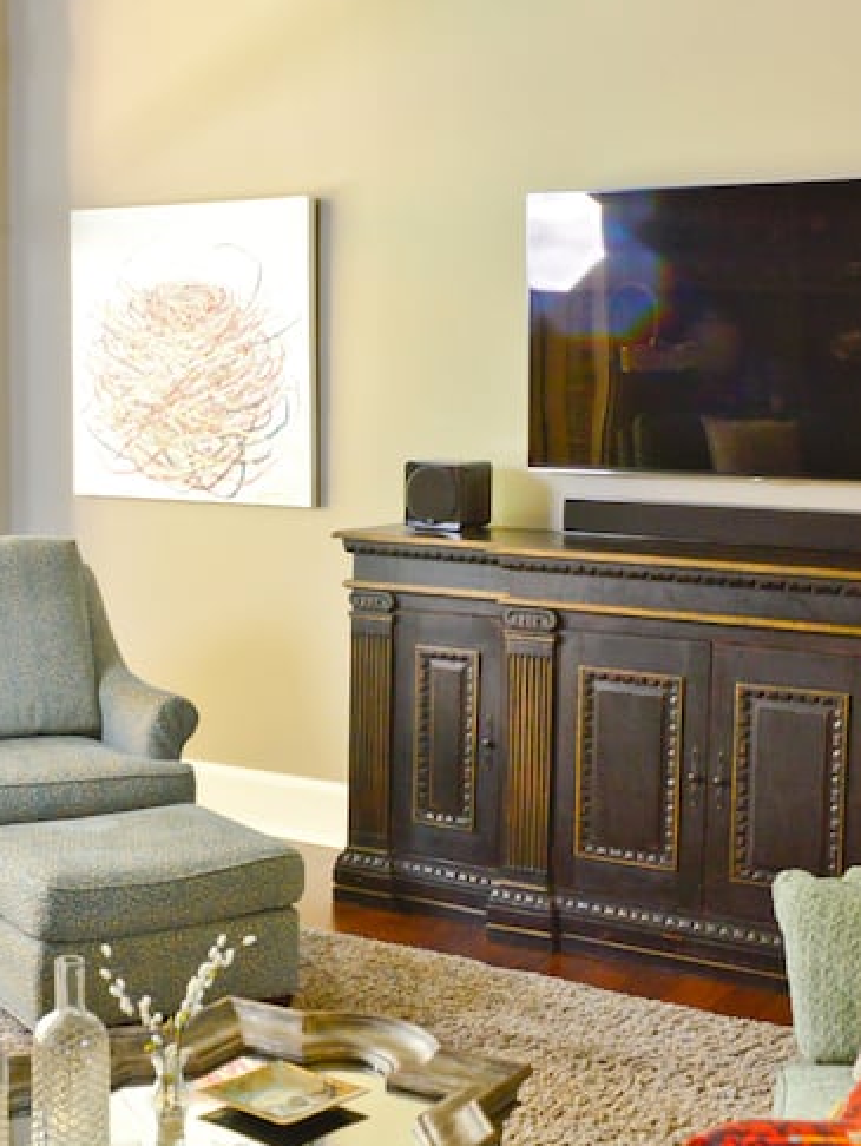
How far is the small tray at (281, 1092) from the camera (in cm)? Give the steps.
Edge pixels: (197, 1092), (364, 1092)
Physical size ≈ 25.7 cm
Size in pixels = 364 − 197 = 167 px
Focal length ≈ 1880 px
Distance from the camera = focal length × physical size / size in pixels = 1880 × 25.7 / 167 = 289.3 cm
